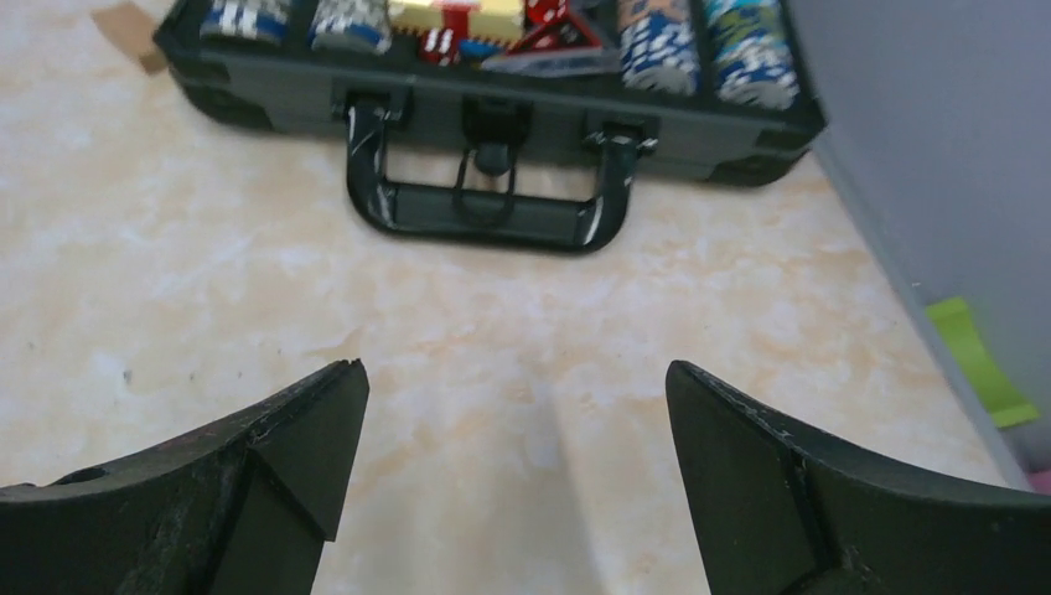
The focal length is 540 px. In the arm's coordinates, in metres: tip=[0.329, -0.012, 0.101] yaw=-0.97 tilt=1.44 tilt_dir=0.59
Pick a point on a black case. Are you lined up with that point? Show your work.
Black case: at (373, 99)
Where the gripper would land if it went straight down: (498, 464)
Offset right in the picture: about -0.066 m
Offset up in the picture: about 0.155 m
Picture right, in the arm's axes = (cos(yaw), sin(yaw)) = (cos(-0.97), sin(-0.97)) = (0.565, -0.825)
Picture up, in the arm's axes = (-sin(yaw), cos(yaw)) = (0.825, 0.565)
Move = offset right * picture right + offset up * picture up = -0.066 * (0.565, -0.825) + 0.155 * (0.825, 0.565) = (0.091, 0.142) m
Goal = tip + move = (0.329, -0.012) + (0.091, 0.142) = (0.420, 0.130) m
Distance to move = sqrt(0.091^2 + 0.142^2) = 0.169 m
Lined up (within 0.02 m)? 0.169 >= 0.02, so no
